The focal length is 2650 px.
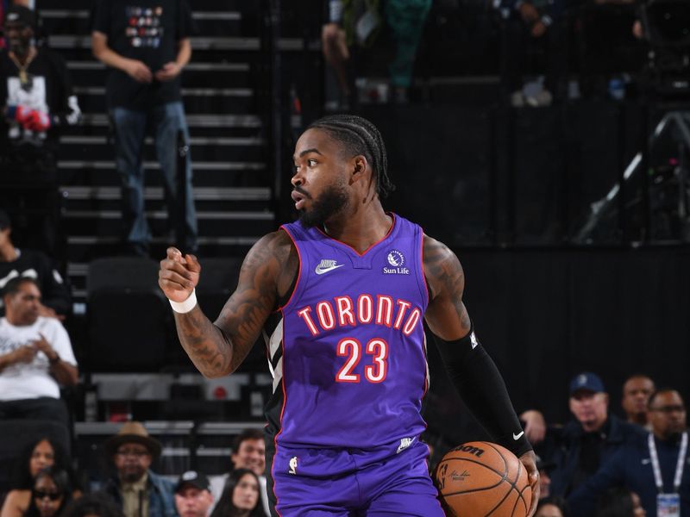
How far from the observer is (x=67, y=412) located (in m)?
19.8

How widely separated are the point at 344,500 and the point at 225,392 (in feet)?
42.3

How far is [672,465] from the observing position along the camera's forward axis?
1855 cm

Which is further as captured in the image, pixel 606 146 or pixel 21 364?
pixel 606 146

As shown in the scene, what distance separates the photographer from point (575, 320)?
74.3ft

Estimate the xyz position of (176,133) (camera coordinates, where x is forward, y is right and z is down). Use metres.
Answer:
(22.53, -1.43, -1.07)

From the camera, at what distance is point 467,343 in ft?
32.3

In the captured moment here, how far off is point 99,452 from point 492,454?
10.1 m

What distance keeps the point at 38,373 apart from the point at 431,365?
4666mm

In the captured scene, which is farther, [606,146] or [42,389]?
[606,146]

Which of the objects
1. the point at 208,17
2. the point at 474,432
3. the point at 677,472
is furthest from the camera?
the point at 208,17

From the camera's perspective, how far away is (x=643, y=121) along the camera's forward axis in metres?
23.0

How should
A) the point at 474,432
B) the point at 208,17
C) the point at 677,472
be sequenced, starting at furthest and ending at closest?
the point at 208,17 > the point at 474,432 > the point at 677,472

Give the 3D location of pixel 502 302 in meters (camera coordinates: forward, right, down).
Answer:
(22.70, 1.35, 0.38)

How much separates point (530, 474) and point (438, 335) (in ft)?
2.03

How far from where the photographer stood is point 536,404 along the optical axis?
22.6 metres

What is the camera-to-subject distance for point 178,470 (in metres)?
19.7

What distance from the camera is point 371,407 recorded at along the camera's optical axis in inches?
344

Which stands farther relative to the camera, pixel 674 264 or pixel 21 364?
pixel 674 264

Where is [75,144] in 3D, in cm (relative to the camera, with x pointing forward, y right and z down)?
(2564, -261, -111)

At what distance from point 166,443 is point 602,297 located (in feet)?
14.8

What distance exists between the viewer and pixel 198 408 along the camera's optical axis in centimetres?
2111

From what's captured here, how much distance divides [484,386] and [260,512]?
7.10m
